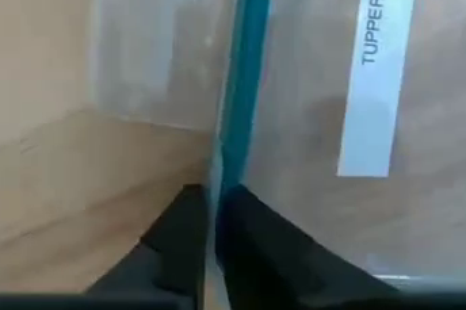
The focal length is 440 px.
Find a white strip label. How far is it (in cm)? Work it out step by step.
Location: (382, 20)
Edge pixels: (357, 27), (409, 34)
Apparent span = √((409 - 357)² + (34 - 27)²) = 52 px
Real span ≈ 1.1 cm
Depth = focal length · real span / apparent span = 440 · 1.1 / 52 = 9.3 cm
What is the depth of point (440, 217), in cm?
10.3
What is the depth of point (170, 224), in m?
0.08
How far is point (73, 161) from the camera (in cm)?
9.7
